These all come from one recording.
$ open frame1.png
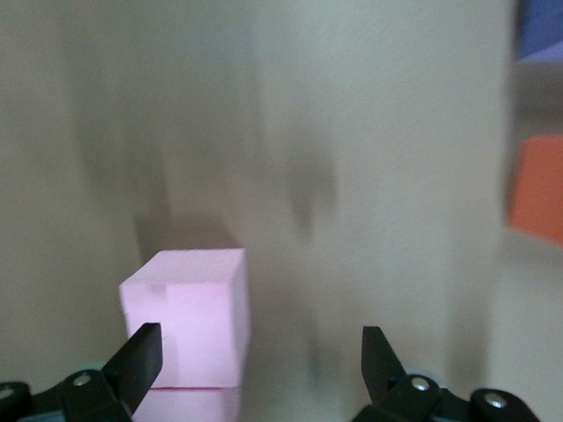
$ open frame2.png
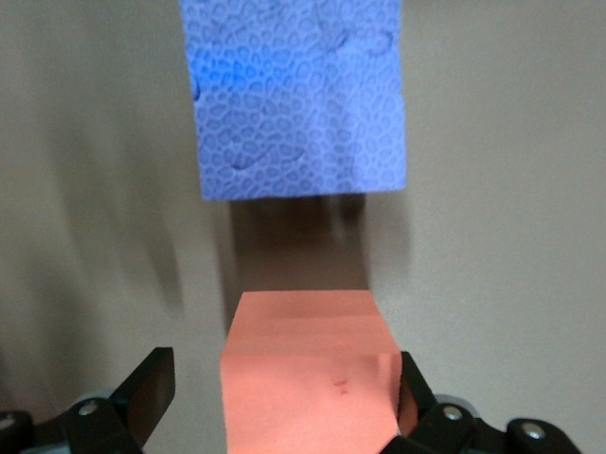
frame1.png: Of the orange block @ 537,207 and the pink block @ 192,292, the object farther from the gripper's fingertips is the orange block.
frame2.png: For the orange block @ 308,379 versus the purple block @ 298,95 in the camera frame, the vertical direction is down.
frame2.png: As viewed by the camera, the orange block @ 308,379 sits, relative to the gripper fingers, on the right.
